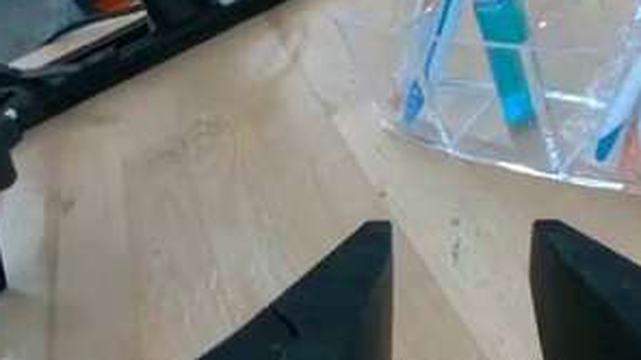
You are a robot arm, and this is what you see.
How far away does point (358, 144) sit from the point where this was shot?
a: 41.7 centimeters
b: 87.7 centimeters
c: 19.9 centimeters
Answer: a
How far away does point (622, 189) sit from the point where this was shot?
a: 14.3 centimeters
b: 31.0 centimeters
Answer: b
How far away does point (33, 276) sit from the point where this was shot?
a: 10.0 centimeters
b: 4.7 centimeters
c: 44.7 centimeters
d: 21.1 centimeters
Answer: c
How far away does point (48, 14) sit from the point where this was shot?
a: 621.4 centimeters
b: 338.7 centimeters
c: 184.6 centimeters
Answer: b
How far away does point (200, 252) sit from the point where this was shot?
a: 68.8 centimeters
b: 39.8 centimeters
Answer: b
